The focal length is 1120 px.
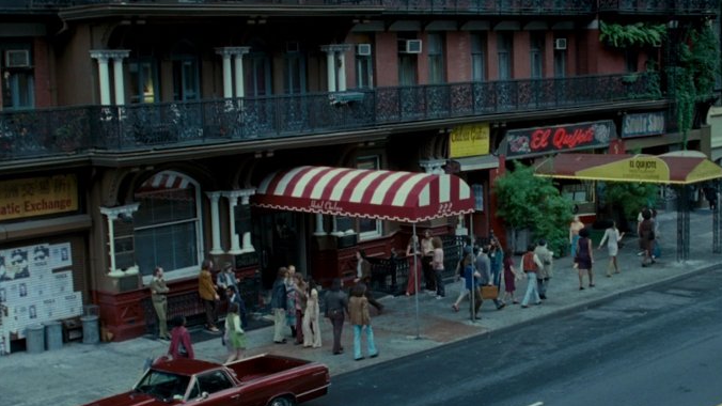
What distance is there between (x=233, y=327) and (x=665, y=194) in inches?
1058

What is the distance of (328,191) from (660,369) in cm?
942

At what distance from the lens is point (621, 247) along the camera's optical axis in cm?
3780

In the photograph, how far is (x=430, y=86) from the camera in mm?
33446

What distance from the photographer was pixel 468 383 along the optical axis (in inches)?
853

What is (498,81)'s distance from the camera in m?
35.9

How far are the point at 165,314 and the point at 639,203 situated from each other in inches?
723

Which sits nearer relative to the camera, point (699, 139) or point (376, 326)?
point (376, 326)

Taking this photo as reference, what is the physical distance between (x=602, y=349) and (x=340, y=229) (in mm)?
9674

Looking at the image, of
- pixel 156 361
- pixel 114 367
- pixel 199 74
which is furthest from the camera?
pixel 199 74

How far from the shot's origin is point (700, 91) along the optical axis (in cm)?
4495

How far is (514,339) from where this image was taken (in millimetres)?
25555

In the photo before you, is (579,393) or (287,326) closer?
(579,393)

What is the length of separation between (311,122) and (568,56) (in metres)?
15.6

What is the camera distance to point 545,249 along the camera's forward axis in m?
29.5

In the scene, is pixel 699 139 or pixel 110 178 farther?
pixel 699 139

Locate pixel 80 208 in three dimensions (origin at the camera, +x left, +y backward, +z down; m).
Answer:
(6.44, -25.88, 0.13)

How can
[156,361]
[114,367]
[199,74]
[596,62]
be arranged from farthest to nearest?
[596,62], [199,74], [114,367], [156,361]

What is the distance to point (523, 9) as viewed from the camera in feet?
122

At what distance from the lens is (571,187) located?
39347 millimetres

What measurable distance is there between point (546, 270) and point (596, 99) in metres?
12.6

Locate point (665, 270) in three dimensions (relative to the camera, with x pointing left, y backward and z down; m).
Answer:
(-9.09, -33.23, 2.02)

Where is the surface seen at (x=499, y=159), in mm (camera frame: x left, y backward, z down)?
(-4497, -36343, -1406)
